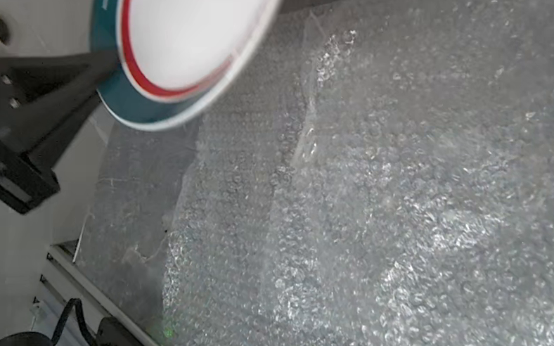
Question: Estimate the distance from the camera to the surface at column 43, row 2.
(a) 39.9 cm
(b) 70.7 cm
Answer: b

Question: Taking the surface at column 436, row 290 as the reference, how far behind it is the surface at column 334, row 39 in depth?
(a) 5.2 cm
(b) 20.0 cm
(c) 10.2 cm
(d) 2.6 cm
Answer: c

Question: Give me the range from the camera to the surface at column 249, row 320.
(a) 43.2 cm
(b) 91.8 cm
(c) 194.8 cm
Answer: a

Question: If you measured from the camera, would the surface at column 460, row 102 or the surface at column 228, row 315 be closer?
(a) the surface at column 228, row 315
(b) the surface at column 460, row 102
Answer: b

